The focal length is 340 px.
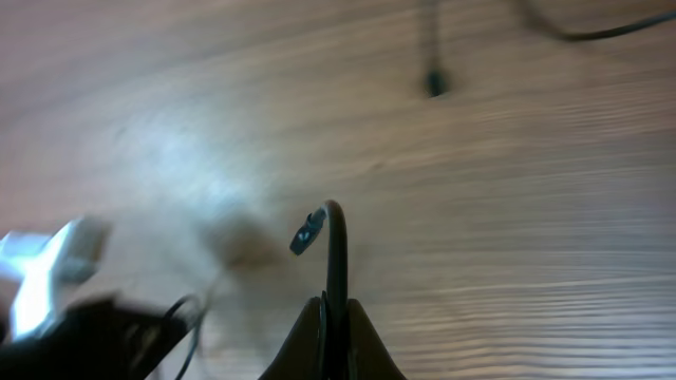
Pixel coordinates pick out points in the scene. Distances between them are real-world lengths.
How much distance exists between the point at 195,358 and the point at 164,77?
12.44 inches

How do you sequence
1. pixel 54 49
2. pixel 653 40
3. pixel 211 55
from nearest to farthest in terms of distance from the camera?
pixel 653 40, pixel 211 55, pixel 54 49

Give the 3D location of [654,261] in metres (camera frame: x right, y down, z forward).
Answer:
(0.266, 0.060, 0.282)

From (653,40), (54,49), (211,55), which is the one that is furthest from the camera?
(54,49)

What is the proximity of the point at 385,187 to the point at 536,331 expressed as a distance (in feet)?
0.606

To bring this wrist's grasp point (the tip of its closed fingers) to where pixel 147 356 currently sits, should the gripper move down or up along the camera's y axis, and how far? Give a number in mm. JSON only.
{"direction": "down", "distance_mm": 82}

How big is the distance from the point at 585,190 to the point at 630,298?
3.78 inches

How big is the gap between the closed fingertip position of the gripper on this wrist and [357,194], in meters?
0.245

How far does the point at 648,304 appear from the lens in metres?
0.282

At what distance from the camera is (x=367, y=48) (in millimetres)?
340

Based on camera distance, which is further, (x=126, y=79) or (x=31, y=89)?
(x=31, y=89)

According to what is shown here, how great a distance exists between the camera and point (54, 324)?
208mm

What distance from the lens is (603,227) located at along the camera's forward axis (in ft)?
0.954

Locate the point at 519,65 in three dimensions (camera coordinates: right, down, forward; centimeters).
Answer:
(16.8, -11.2, 30.9)

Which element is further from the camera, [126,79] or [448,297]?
[126,79]

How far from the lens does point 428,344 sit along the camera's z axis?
319 millimetres

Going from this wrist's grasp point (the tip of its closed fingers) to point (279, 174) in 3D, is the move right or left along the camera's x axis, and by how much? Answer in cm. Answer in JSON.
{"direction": "left", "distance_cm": 5.7}

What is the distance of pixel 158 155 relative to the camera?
388 millimetres

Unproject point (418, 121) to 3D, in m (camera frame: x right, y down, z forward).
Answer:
(0.080, -0.064, 0.327)

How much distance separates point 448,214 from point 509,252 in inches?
2.46

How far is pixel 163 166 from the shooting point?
38.6 cm

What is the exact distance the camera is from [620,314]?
11.27 inches

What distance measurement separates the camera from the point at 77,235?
0.240 m

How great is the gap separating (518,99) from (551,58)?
0.046 meters

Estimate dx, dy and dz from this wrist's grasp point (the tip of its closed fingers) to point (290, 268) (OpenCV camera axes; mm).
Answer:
(-44, 47, 255)

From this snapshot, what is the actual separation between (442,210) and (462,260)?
1.92 inches

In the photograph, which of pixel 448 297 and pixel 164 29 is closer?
pixel 448 297
